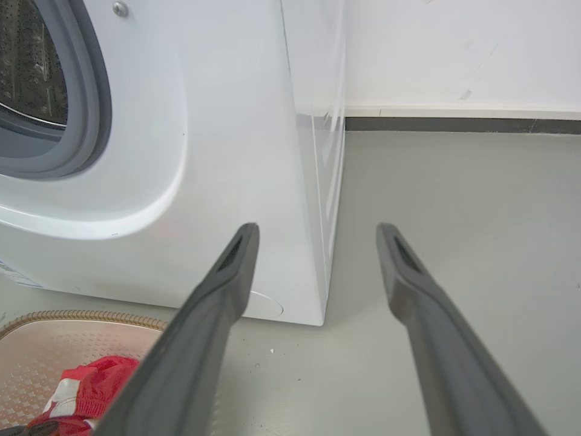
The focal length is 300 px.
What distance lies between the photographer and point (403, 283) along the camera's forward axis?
3.21 inches

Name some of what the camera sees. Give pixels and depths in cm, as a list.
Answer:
- white wall (501, 48): 61.0 cm
- dark skirting strip (471, 125): 75.3 cm

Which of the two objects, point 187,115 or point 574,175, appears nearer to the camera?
point 187,115

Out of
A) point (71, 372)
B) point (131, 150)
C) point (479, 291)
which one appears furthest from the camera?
point (479, 291)

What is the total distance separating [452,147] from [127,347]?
81.4cm

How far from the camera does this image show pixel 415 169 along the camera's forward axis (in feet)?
2.32

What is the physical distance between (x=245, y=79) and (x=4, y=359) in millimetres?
501

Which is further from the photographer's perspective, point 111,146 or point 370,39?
point 370,39

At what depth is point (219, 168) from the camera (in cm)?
23.9

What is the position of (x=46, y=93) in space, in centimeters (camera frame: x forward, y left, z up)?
(40.2, 32.2, 16.4)

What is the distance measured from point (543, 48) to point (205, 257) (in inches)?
31.70

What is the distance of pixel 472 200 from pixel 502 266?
6.51 inches

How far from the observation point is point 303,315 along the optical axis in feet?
1.47

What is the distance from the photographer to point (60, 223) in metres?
0.39

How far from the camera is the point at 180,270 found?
40.1 cm

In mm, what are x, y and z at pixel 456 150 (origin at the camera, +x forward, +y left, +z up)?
(730, -423, 174)

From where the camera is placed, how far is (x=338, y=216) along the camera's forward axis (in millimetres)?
647

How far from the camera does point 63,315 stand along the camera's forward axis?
40.6 cm
